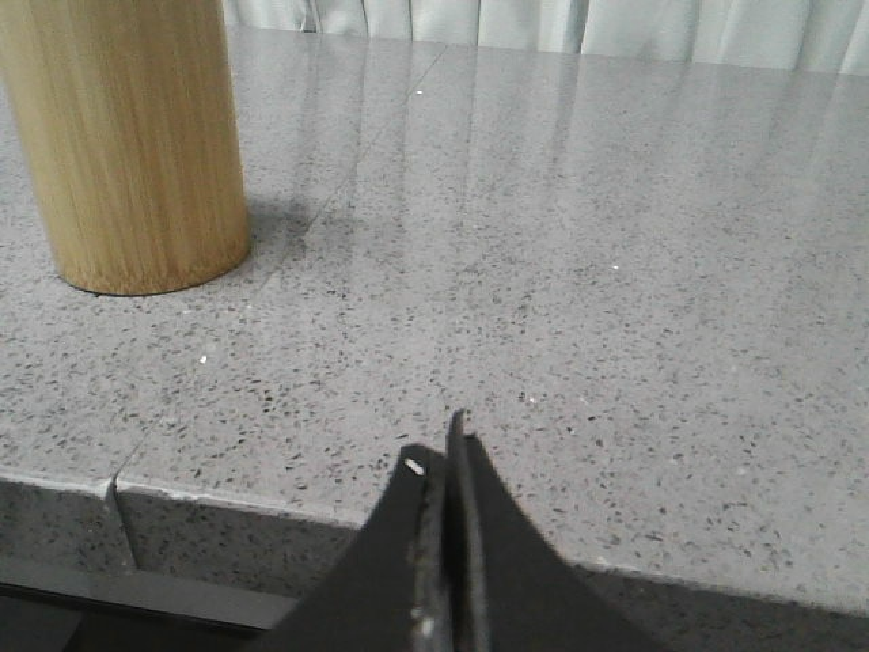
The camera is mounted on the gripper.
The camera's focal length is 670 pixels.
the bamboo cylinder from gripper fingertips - 19cm
